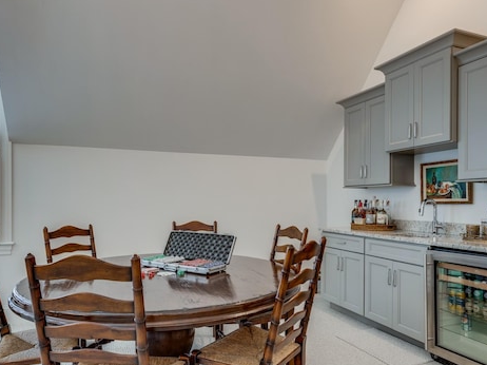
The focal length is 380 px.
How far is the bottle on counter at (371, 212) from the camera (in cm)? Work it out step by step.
Edges: (374, 197), (372, 224)
Actual size ≈ 28.1 cm
Size in pixels = √((374 - 372)² + (224 - 197)²) = 27 px
Depth = focal length × actual size / size in pixels = 380 × 28.1 / 27 = 395.5 cm
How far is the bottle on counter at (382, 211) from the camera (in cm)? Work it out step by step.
Edges: (382, 200), (382, 225)
Actual size ≈ 25.0 cm
Size in pixels = 225 - 200 = 25 px
Depth = focal length × actual size / size in pixels = 380 × 25.0 / 25 = 380.0 cm
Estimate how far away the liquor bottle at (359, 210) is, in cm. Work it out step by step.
Edges: (360, 199), (358, 225)
Actual size ≈ 26.6 cm
Size in pixels = √((360 - 358)² + (225 - 199)²) = 26 px
Depth = focal length × actual size / size in pixels = 380 × 26.6 / 26 = 388.8 cm
